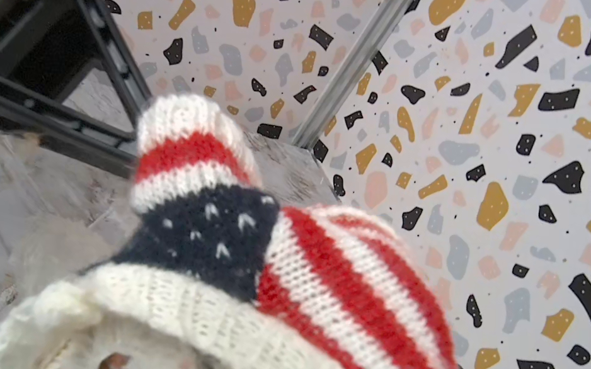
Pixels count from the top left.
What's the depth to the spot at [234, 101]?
~81.5 centimeters
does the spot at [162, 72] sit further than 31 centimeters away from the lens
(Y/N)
Y
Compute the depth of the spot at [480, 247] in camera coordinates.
~63.2 centimeters
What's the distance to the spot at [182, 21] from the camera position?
~68.9 centimeters
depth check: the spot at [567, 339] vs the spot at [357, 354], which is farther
The spot at [567, 339]
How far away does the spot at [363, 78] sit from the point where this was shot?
~86.0 centimeters
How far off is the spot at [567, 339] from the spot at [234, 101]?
~62.0 centimeters
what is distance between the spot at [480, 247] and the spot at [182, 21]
~55.2 centimeters
